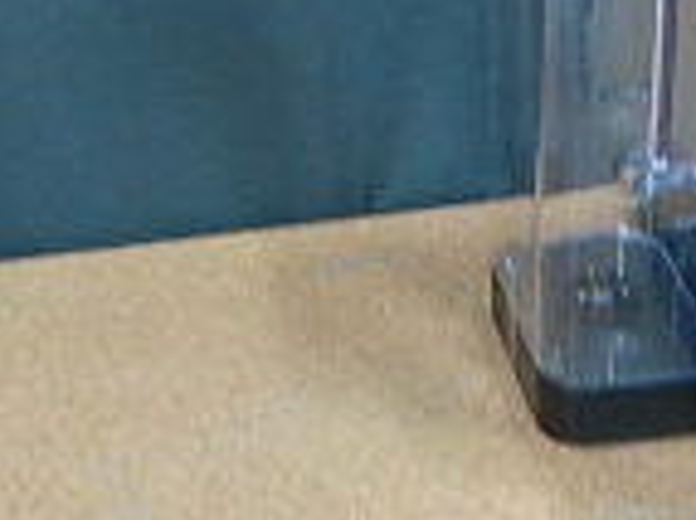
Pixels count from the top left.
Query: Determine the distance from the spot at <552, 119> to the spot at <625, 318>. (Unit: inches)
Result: 3.9 in.
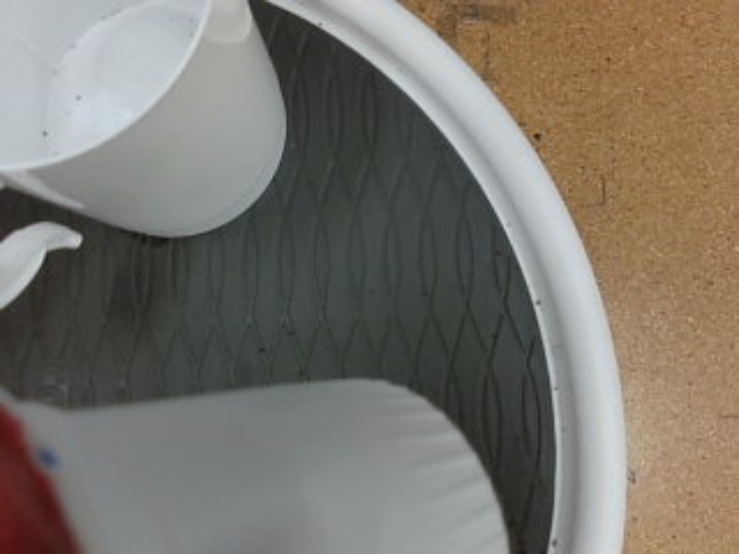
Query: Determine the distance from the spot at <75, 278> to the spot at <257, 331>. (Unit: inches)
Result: 2.1 in.
